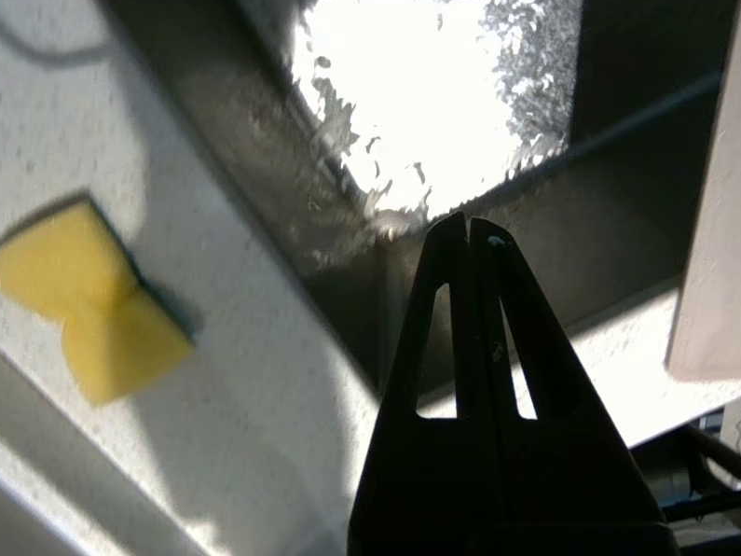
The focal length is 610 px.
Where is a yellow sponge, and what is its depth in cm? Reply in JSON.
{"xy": [61, 270], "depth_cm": 29.6}
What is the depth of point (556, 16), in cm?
46.3
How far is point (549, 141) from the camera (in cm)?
50.7
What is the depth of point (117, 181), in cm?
29.1
